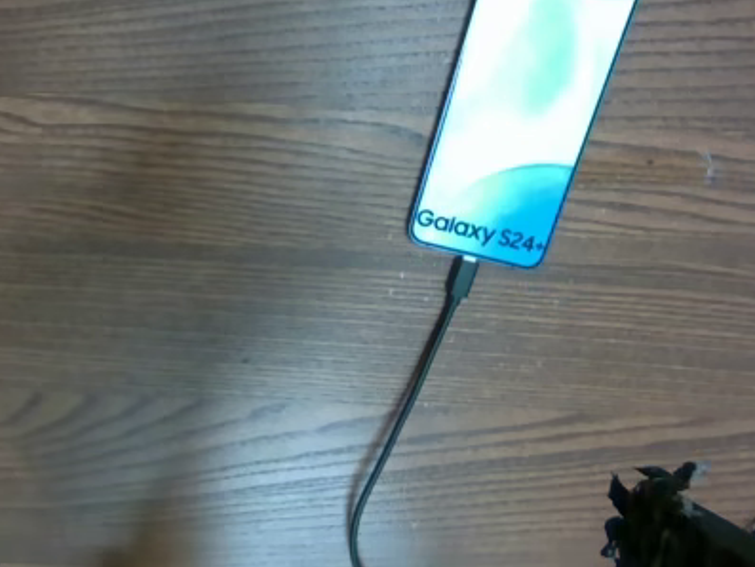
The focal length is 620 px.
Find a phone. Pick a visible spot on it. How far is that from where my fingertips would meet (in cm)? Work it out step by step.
Where the fingertips would meet: at (280, 524), depth ≈ 9.5 cm
Phone: at (554, 10), depth ≈ 29.4 cm
Forward = object depth − fingertip depth = 29.4 − 9.5 = 19.9 cm
Right of the fingertips ≈ 12.9 cm
Down from the fingertips ≈ -17.5 cm
Distance = √(forward² + right² + down²) = √(19.9² + 12.9² + (-17.5)²) = 29.5 cm
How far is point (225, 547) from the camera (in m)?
0.392
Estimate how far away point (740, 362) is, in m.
0.359
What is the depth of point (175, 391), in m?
0.359
